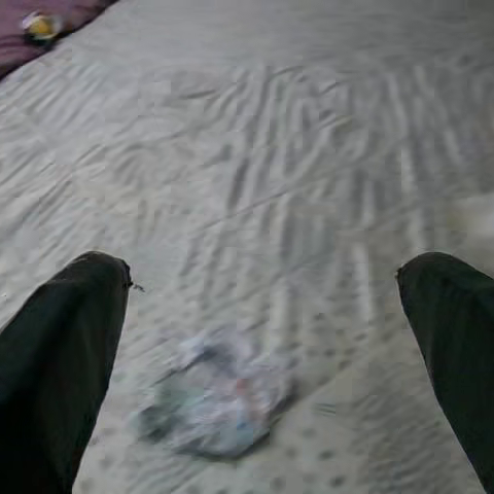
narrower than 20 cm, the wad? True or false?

true

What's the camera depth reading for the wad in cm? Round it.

Around 27 cm.

